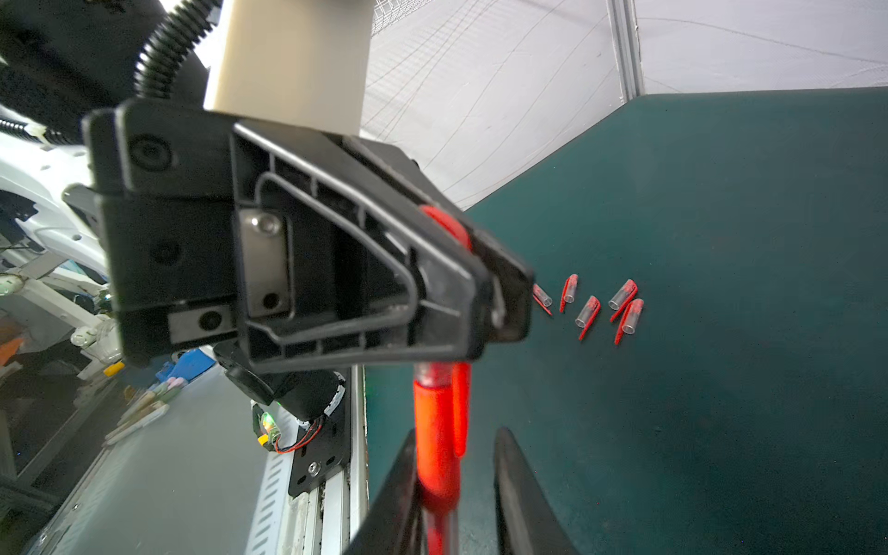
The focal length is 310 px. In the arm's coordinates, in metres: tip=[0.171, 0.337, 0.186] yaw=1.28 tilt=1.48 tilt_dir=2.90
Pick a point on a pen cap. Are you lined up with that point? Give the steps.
Pen cap: pixel (434, 418)
Going straight down, the gripper lands at: (456, 448)
Gap right in the picture ≈ 0.009 m, after correcting for the viewing angle (in raw pixels, the point is left of the landing spot)
Gap up in the picture ≈ -0.012 m, after correcting for the viewing angle (in raw pixels, the point is above the landing spot)
Picture right, in the arm's axes = (cos(yaw), sin(yaw)) = (cos(1.28), sin(1.28)) = (0.287, 0.958)
Picture up, in the arm's axes = (-sin(yaw), cos(yaw)) = (-0.958, 0.287)
Move = gap right * picture right + gap up * picture up = 0.009 * (0.287, 0.958) + (-0.012) * (-0.958, 0.287) = (0.014, 0.005) m
New position = tip + move = (0.171, 0.337) + (0.014, 0.005) = (0.185, 0.342) m
Length of the move = sqrt(0.014^2 + 0.005^2) = 0.015 m
Lined up (within 0.02 m)? 0.015 < 0.02, so yes
